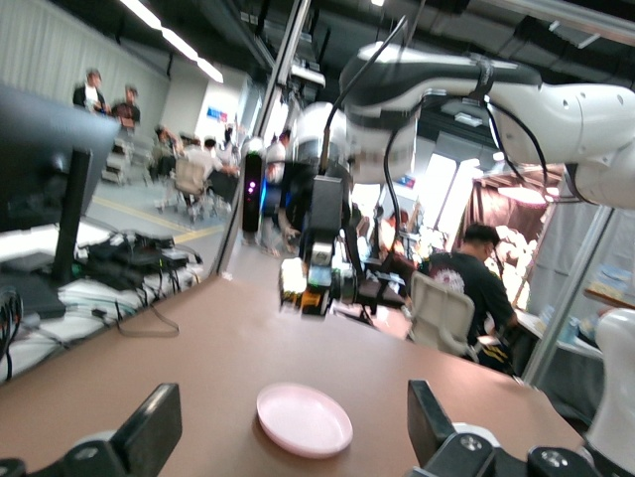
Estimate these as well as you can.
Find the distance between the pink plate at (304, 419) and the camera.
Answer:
709 millimeters
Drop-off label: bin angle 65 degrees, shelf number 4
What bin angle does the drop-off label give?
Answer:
65 degrees
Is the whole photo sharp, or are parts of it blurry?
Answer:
Much of it is blurry, especially the background, and the bright areas are washed out.
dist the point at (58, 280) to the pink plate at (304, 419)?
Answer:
697 millimeters
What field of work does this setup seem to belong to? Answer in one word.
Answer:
Robotics
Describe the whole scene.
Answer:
A pink plate sits on a brown tabletop, with dark gripper fingers at the bottom edge and a white robot arm reaching in from the upper right. A monitor and a tangle of cables and dark devices are on the left. Behind the table is a large indoor workspace where several people are sitting or standing.
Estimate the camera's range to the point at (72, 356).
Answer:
692 millimeters
